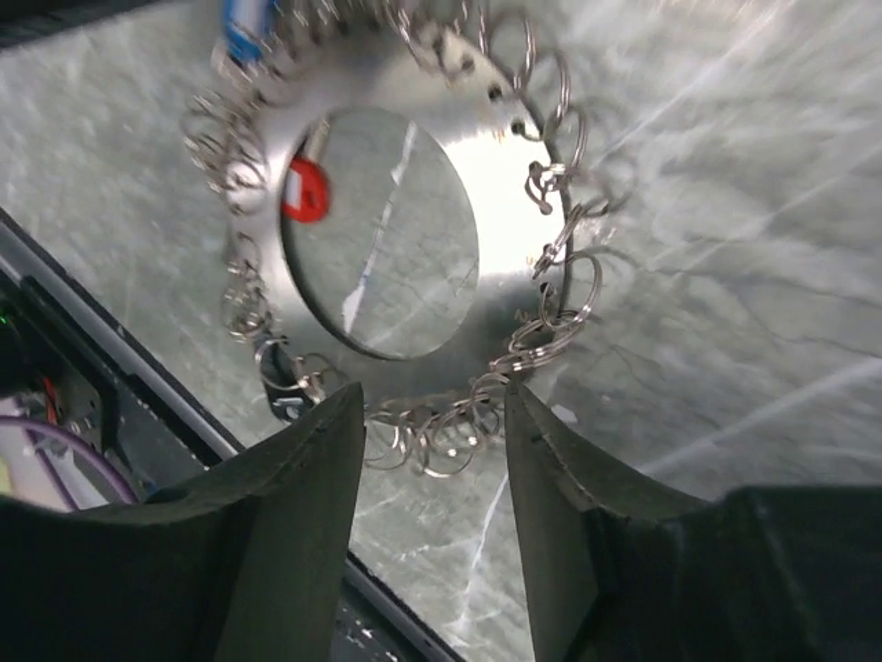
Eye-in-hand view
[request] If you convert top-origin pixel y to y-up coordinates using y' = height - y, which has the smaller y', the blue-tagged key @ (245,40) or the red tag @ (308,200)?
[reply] the red tag
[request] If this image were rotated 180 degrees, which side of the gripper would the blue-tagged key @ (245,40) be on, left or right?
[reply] right
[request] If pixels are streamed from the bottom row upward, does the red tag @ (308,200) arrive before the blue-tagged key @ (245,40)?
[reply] yes
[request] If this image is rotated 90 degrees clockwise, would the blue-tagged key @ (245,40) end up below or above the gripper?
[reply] above
